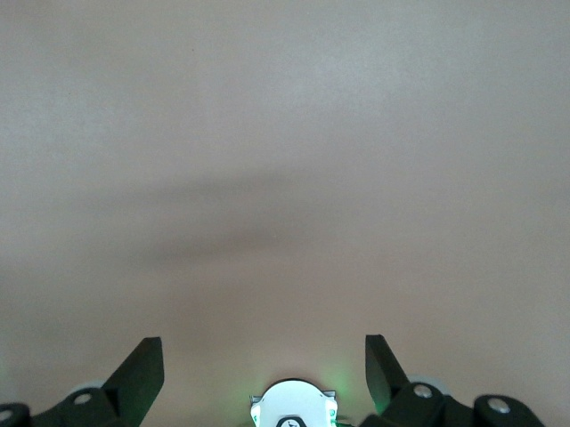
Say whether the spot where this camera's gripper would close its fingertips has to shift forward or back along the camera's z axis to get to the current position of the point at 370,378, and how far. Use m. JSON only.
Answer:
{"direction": "back", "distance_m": 0.026}

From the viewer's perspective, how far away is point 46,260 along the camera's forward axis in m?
0.678

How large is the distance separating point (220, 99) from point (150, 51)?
0.451ft

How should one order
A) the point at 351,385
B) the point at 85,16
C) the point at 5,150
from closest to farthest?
the point at 85,16 → the point at 5,150 → the point at 351,385

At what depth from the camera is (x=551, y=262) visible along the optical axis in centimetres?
65.8

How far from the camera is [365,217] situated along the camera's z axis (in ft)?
2.104

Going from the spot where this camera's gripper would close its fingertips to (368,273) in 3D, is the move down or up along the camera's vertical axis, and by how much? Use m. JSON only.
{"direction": "down", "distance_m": 0.055}

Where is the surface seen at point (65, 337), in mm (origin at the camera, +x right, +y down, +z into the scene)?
(-473, 262, 728)

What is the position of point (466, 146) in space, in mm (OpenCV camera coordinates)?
(314, -121, 602)

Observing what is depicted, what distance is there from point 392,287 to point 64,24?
0.742m

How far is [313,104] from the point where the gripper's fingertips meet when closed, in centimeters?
49.4

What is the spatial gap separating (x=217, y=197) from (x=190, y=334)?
0.998 feet

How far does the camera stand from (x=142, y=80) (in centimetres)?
58.1

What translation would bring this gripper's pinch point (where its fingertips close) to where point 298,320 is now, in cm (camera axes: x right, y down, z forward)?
(3.4, 15.7, 54.1)

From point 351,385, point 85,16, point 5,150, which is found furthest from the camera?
point 351,385

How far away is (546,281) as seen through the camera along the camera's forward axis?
0.669m

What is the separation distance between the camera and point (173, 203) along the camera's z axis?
640mm

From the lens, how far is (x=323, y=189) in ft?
2.061

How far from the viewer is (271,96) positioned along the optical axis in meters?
0.585

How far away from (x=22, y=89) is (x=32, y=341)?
20.34 inches

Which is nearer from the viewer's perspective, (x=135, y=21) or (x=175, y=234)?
(x=135, y=21)

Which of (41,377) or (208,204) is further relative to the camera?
(41,377)

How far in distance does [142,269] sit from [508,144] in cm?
71.7

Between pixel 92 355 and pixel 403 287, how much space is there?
0.674 metres

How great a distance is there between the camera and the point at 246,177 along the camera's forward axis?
0.624 meters

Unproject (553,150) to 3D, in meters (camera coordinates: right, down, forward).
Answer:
(0.468, -0.113, 0.600)

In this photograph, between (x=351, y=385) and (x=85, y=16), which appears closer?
(x=85, y=16)
